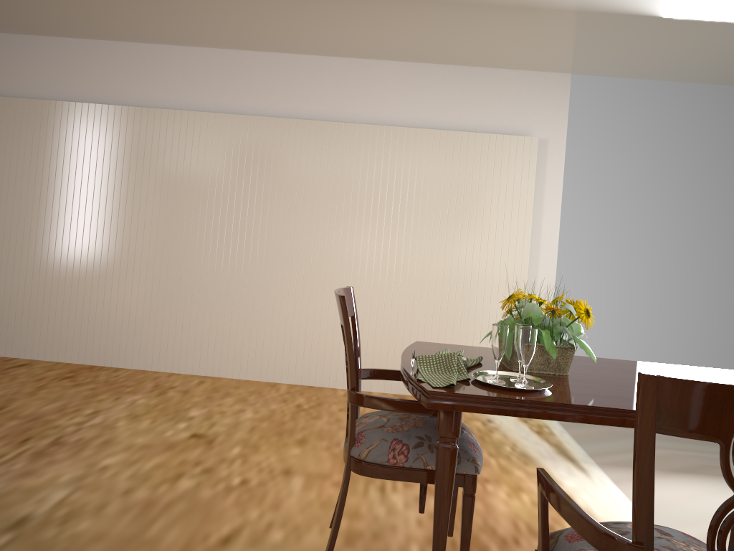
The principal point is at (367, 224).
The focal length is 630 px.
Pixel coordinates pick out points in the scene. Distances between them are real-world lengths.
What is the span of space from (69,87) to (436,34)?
284 cm

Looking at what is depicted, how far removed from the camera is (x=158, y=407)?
379cm

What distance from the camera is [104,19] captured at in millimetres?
4331

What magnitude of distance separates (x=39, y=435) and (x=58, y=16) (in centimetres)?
281

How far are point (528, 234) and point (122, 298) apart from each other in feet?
9.96

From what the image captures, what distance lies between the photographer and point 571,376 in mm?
1790

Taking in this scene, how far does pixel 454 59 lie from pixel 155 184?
7.83 feet

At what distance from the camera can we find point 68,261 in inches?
187

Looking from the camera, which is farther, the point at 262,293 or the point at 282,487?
the point at 262,293

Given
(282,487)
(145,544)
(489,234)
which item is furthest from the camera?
(489,234)

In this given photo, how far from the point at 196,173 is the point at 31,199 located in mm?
1269

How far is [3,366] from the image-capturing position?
14.6 ft

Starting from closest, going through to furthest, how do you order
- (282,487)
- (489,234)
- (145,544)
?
(145,544) < (282,487) < (489,234)

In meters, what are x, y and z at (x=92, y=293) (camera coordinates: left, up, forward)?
(2.05, -0.51, 4.73)

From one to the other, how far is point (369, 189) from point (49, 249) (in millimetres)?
2439

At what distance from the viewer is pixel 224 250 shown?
4.70 meters

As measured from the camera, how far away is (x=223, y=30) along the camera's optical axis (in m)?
4.36

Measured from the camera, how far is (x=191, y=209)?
4.71 meters

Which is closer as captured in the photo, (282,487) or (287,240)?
(282,487)

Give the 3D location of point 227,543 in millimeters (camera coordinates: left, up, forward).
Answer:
(488, -1115, 2219)

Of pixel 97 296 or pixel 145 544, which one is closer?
pixel 145 544

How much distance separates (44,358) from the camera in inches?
186

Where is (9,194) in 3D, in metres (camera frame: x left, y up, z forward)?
(2.69, 0.23, 4.78)
